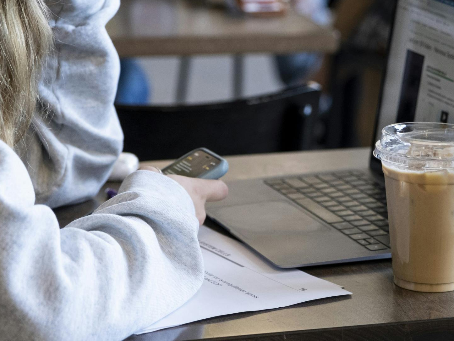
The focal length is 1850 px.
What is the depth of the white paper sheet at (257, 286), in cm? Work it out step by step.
Edge pixels: (138, 333), (350, 292)
True size ~ 18.3 cm
Size in the image = sqrt((350 - 138)**2 + (333 - 292)**2) = 216 px
Distance from the camera = focal length * true size / size in the image = 1850 * 18.3 / 216 = 156.7 cm
